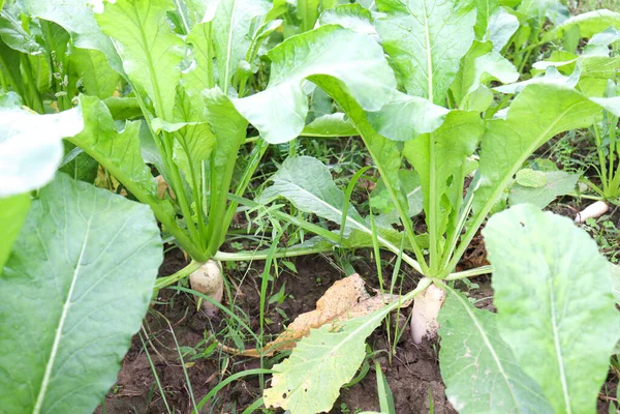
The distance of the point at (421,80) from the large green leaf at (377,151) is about 12cm.
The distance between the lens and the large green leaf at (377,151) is 124cm.
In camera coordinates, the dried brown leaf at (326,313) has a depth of 129cm.
